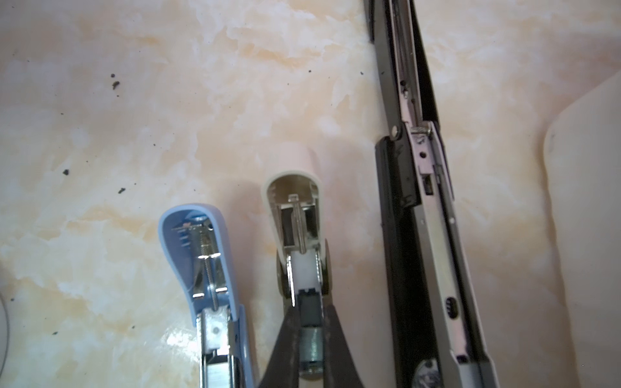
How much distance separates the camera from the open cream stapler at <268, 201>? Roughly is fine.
0.08 metres
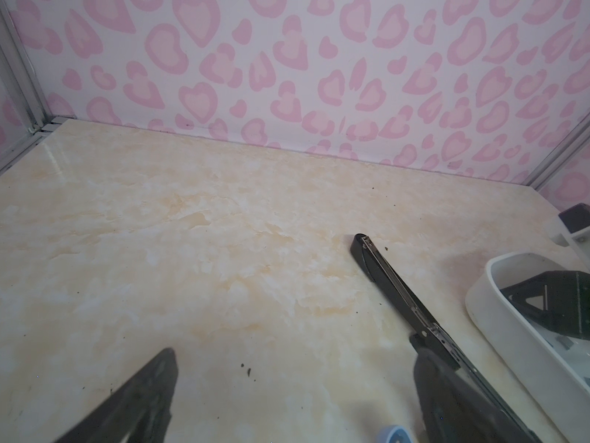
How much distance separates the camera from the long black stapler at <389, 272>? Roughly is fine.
0.33 metres
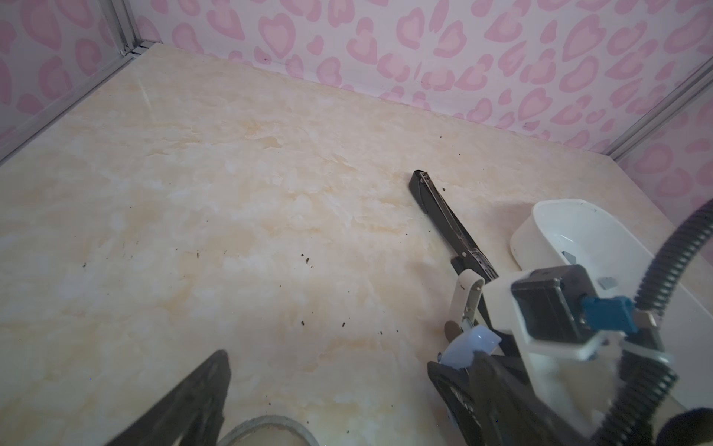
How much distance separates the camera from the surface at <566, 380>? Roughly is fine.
0.16 metres
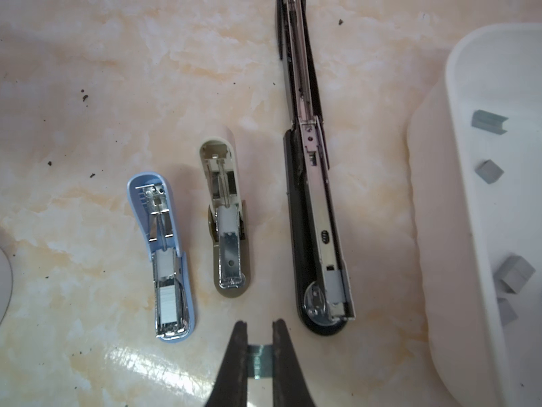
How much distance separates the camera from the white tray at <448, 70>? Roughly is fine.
0.15 metres
